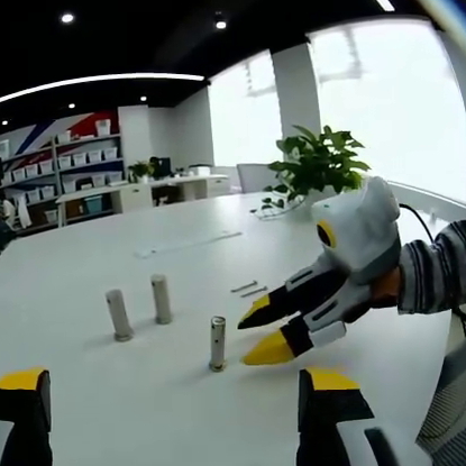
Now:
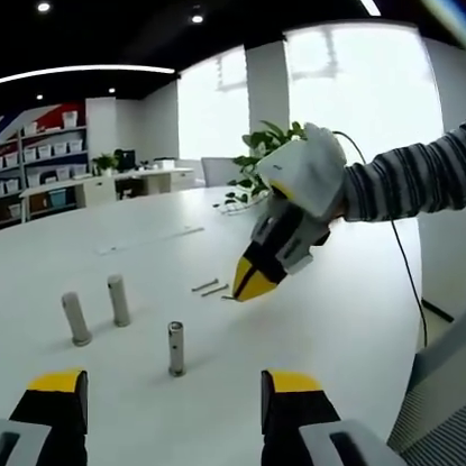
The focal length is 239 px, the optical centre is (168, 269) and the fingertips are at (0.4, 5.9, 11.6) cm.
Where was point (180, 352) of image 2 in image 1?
[221, 347]
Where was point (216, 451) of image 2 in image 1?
[252, 446]
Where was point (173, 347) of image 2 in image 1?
[215, 341]
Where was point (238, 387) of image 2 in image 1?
[279, 384]
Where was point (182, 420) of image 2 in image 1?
[221, 414]
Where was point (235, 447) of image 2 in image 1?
[271, 442]
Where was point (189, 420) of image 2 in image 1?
[227, 414]
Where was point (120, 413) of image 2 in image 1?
[159, 406]
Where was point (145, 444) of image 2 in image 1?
[182, 436]
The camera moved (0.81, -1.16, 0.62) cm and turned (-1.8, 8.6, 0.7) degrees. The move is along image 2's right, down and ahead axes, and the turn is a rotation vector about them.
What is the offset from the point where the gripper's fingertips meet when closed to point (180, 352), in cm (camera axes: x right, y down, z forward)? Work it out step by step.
Same point in image 1: (221, 347)
Lens distortion: small
Corrected for the turn = (221, 347) rotated by (1.8, -8.6, -0.7) degrees = (185, 337)
Shift in y = 337 − 352 = -15 px
Pixels from centre = 337 − 269 = 68 px
Depth = (focal length × move down − pixels from centre × move ahead) ÷ shift = (239 × (-1.16) − 68 × 0.62) ÷ (-15) = (-277.24 − 42.16) ÷ (-15) = -319.4 ÷ (-15) = 21.3 cm
Right of the camera ≈ 1.1 cm
Down from the camera ≈ 7.8 cm
Offset = (right, down, depth) − fingertips = (1.1, 7.8, 21.3) − (0.4, 5.9, 11.6) = (0.7, 1.9, 9.7) cm
Between the fingers? no
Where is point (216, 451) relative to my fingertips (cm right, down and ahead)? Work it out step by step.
Same point in image 1: (252, 446)
Lens distortion: too large to triangulate
Depth ≈ 14.8 cm
Right of the camera ≈ 3.8 cm
Down from the camera ≈ 14.7 cm
Offset = (right, down, depth) − fingertips = (3.8, 14.7, 14.8) − (0.4, 5.9, 11.6) = (3.4, 8.8, 3.2) cm
Between the fingers? no
